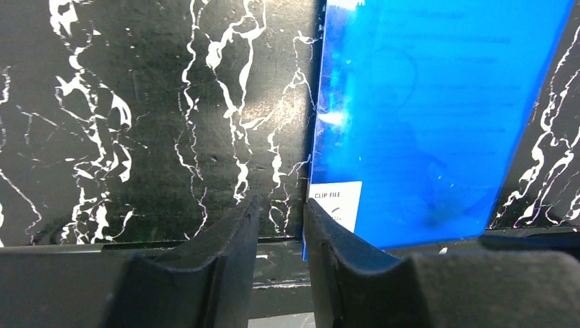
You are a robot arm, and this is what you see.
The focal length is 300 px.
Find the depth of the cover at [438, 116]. 29.3 centimetres
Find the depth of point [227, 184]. 28.7 centimetres
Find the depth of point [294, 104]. 26.4 centimetres
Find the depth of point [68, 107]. 23.2 centimetres
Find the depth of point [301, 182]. 30.1 centimetres
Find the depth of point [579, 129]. 33.7 centimetres
